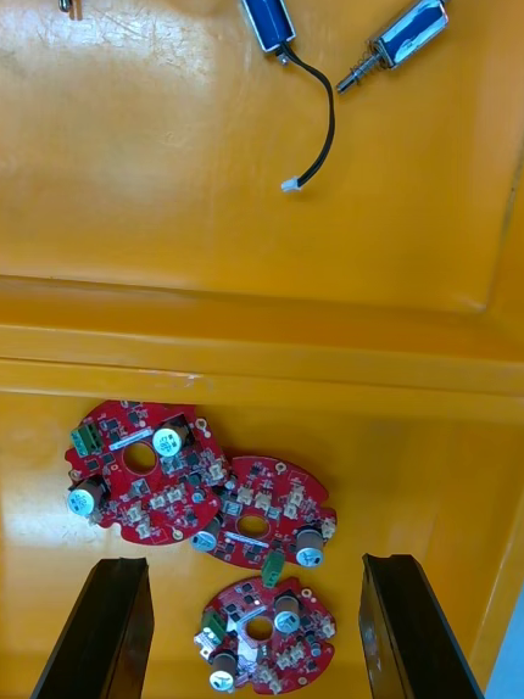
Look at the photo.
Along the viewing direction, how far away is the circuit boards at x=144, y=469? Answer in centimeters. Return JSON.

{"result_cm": 27.8}

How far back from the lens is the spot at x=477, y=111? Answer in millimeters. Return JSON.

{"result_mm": 229}

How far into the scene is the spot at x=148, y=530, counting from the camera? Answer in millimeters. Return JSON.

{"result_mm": 273}

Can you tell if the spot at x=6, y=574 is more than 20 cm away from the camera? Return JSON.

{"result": true}

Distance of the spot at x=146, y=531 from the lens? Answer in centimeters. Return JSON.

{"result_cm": 27.3}

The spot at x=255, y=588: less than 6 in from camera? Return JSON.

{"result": false}

